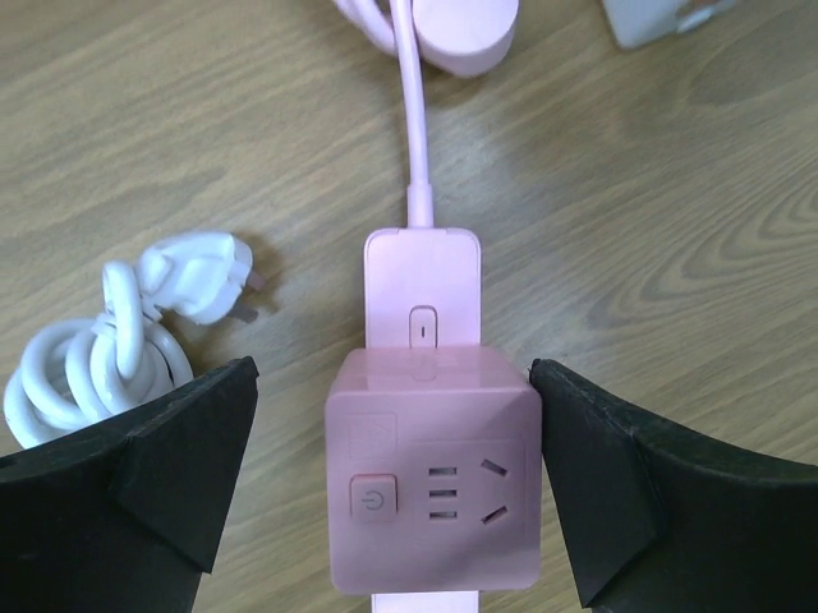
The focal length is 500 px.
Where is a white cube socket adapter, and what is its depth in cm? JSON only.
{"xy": [436, 428], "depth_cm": 13.3}
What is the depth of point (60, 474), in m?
0.068
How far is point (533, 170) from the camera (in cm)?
21.4
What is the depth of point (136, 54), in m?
0.198
